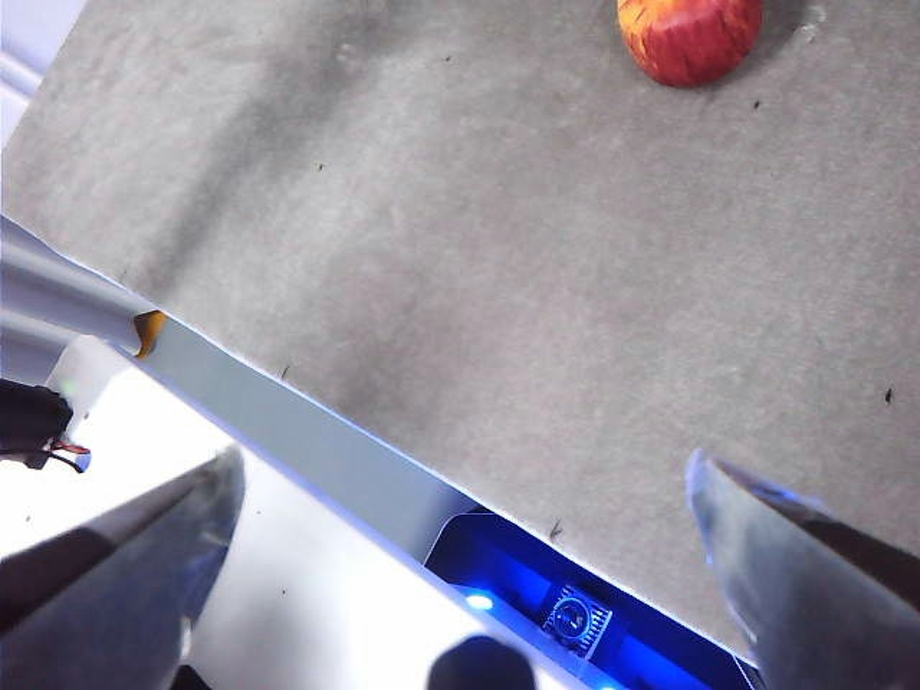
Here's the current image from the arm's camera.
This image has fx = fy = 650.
### From this vantage point, how far off is the apple at pixel (684, 42)? (in cm) Number only.
32.1

### Say whether the arm needs to shift left or right to align with the apple at pixel (684, 42).
right

### Does pointing the jaws straight at the apple at pixel (684, 42) require an upward or a downward shift in the gripper camera image?
up

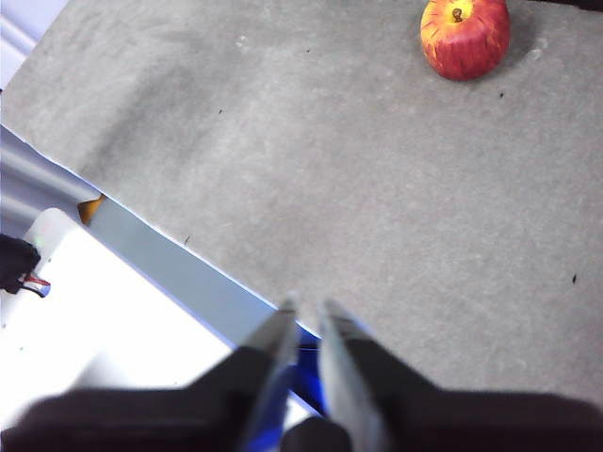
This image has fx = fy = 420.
### From this vantage point, how far off is the apple? (in cm) Number only.
33.1

### Say whether the arm needs to shift left or right to align with the apple.
right

### Does pointing the jaws straight at the apple require an upward or a downward shift in the gripper camera image?
up

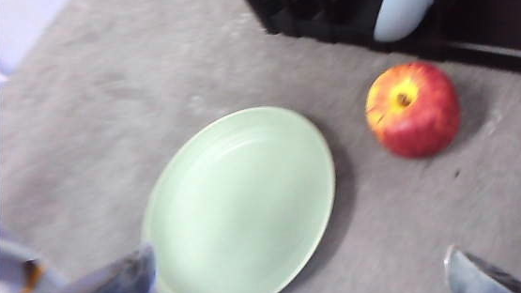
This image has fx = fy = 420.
### From this vantage point, how far off is the apple? (in cm) Number only.
31.3

### Say whether the arm needs to shift left or right to align with the green plate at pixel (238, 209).
left

